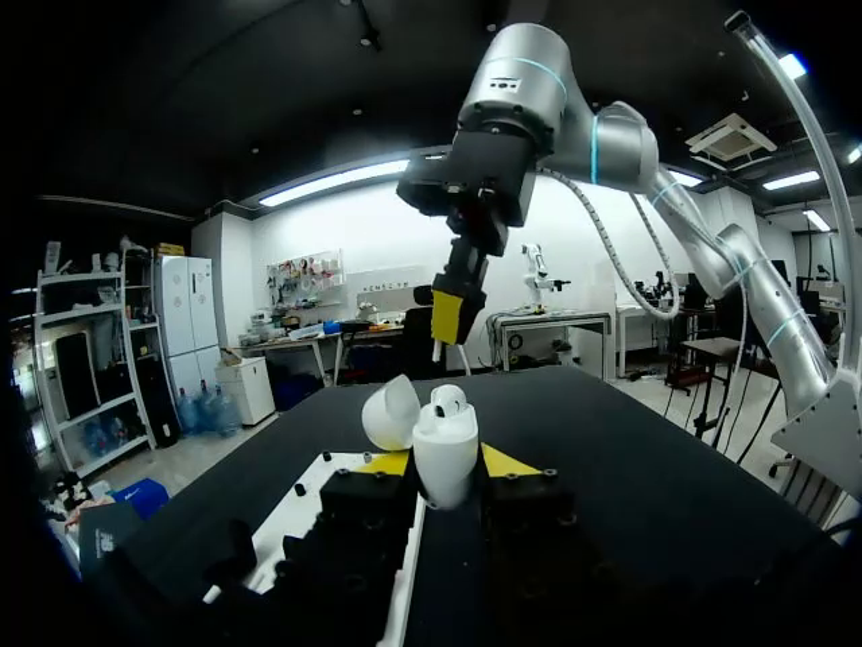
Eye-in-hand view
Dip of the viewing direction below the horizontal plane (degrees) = 4°
